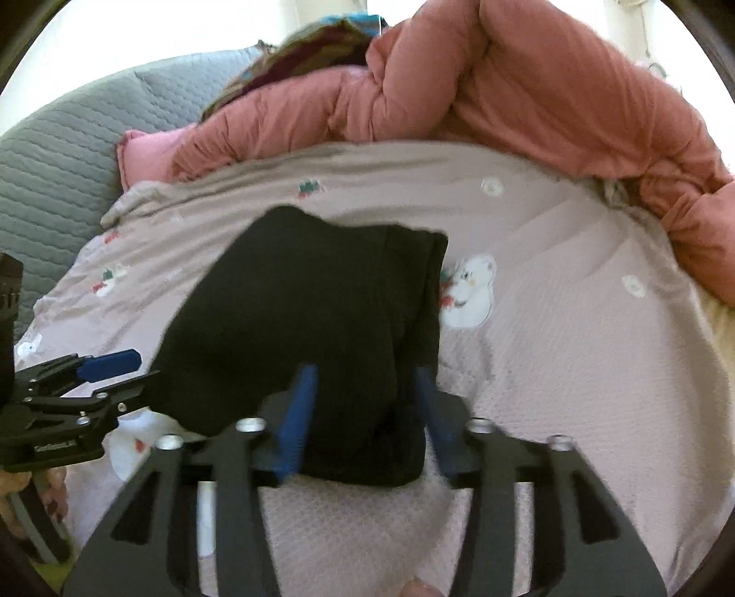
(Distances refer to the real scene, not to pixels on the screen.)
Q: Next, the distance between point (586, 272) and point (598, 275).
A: 16 millimeters
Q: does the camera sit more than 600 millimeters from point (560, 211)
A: nope
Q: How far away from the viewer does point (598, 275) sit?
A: 218 millimeters
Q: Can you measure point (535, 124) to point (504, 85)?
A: 85 millimeters
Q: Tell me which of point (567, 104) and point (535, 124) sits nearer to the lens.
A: point (567, 104)
